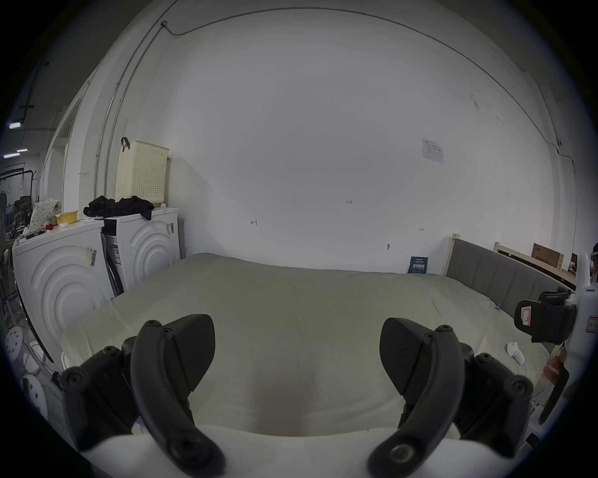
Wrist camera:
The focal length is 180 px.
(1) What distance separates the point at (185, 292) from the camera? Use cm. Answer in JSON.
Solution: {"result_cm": 68.1}
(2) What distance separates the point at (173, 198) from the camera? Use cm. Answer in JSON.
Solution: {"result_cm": 123.2}
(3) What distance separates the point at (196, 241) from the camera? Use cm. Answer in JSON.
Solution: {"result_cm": 128.4}
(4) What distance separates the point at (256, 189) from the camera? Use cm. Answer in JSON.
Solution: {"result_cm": 117.1}
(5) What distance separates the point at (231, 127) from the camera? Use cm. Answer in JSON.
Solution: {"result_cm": 108.4}
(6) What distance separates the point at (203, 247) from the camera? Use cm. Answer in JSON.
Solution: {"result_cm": 128.5}
